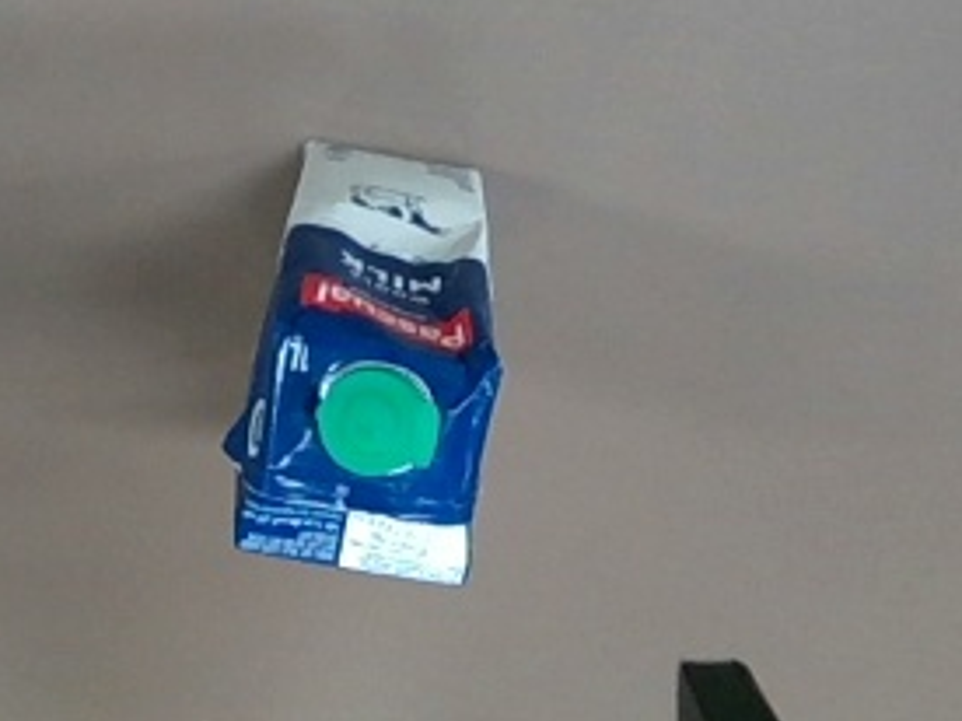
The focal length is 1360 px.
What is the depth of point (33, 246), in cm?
58.7
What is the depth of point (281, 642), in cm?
63.8
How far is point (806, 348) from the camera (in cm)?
59.9
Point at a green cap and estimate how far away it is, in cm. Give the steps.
Location: (379, 414)
Edges: (316, 418), (439, 418)
Apparent size = 439 - 316 = 123 px
Actual size ~ 3.5 cm
Depth = focal length * actual size / apparent size = 1360 * 3.5 / 123 = 38.7 cm
